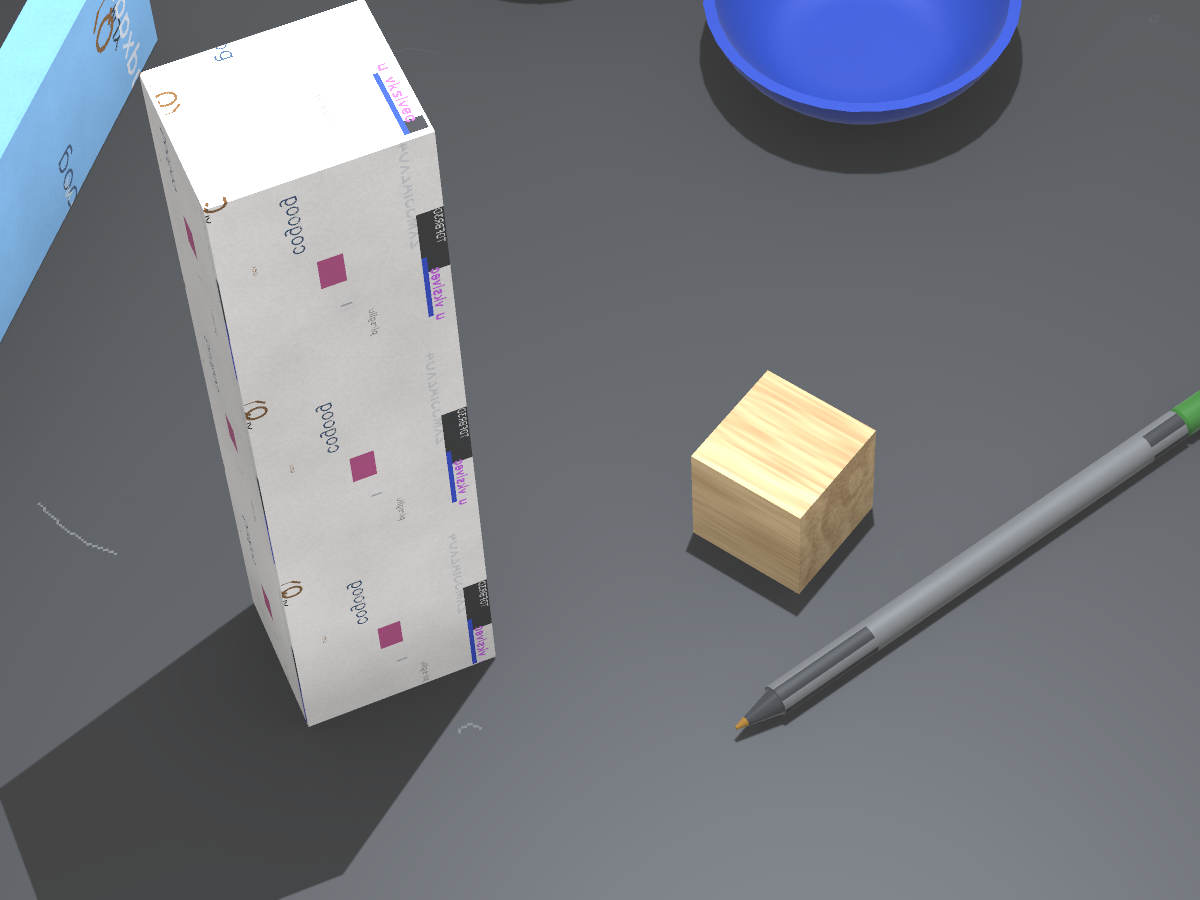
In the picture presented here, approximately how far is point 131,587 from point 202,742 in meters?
0.047

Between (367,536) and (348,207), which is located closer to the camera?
(348,207)

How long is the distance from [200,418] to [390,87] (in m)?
0.203

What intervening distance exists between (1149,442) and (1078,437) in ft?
0.062

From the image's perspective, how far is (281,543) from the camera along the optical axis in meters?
0.715

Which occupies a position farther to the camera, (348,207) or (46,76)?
(46,76)

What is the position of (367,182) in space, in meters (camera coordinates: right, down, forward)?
(-0.044, -0.050, 0.640)

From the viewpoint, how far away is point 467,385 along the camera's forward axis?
830mm

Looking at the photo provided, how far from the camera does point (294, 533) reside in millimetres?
714

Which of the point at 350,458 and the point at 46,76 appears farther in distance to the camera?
the point at 46,76

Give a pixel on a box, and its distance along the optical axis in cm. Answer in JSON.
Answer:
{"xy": [329, 351], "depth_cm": 67.3}

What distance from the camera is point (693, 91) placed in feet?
2.901

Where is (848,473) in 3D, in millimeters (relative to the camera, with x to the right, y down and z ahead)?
(57, 5, 778)

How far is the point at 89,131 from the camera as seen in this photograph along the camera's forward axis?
0.869 m

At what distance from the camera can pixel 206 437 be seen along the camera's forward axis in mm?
823

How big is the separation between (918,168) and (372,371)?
9.01 inches

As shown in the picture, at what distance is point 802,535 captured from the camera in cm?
77.2

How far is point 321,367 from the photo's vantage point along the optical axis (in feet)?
2.218
